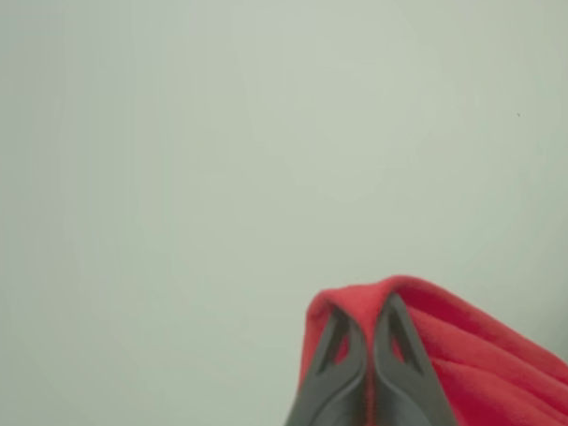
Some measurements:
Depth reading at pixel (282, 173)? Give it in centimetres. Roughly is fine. 74
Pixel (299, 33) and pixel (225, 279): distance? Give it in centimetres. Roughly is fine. 42
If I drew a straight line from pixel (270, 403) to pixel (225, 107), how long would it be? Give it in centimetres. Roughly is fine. 45
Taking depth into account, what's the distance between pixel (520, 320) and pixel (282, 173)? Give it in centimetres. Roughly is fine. 53
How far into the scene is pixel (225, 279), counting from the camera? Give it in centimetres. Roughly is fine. 69
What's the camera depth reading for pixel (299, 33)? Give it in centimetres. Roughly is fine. 79
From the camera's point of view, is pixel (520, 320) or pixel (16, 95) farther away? pixel (520, 320)
